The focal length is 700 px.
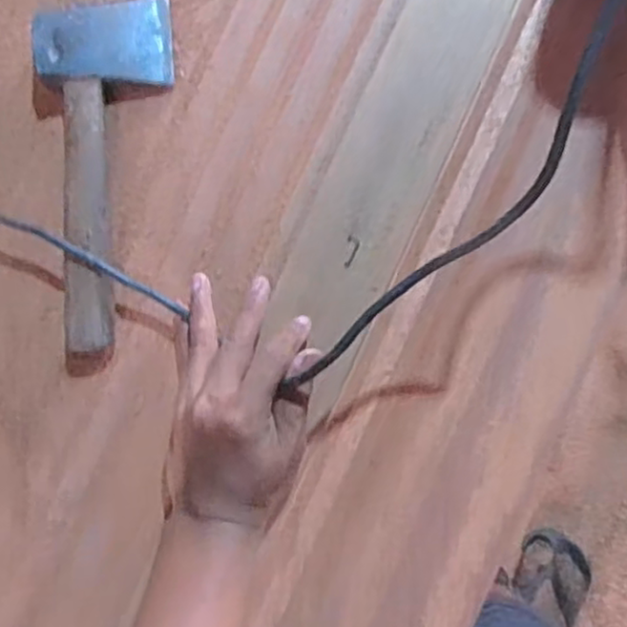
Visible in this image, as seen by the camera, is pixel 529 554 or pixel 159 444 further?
pixel 529 554

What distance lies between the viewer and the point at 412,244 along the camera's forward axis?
50.9cm

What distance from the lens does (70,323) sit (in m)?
0.522

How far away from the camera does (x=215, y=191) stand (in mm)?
529

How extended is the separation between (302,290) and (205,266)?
0.077 meters

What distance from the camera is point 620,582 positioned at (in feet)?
3.964

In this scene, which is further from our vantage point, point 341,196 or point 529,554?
point 529,554

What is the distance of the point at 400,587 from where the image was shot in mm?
514

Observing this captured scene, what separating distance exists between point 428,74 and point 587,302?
0.199 m

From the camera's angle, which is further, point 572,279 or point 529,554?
point 529,554

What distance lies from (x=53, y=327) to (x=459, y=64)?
14.48 inches

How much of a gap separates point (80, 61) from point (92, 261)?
0.156m

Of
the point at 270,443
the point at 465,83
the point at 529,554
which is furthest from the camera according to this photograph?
the point at 529,554

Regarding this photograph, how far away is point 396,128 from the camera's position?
0.509 meters

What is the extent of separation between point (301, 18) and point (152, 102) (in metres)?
0.132

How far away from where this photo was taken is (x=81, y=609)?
0.516 m

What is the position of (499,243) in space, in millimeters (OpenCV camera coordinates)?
(135, -52, 517)

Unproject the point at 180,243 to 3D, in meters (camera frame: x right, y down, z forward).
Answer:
(-0.104, -0.055, 0.532)

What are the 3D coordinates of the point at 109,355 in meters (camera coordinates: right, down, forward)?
(-0.157, 0.031, 0.528)

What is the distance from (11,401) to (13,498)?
0.074 meters

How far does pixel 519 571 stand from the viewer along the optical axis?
1.194 m

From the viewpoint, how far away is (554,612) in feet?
3.888

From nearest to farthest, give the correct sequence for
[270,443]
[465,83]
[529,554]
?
[270,443]
[465,83]
[529,554]
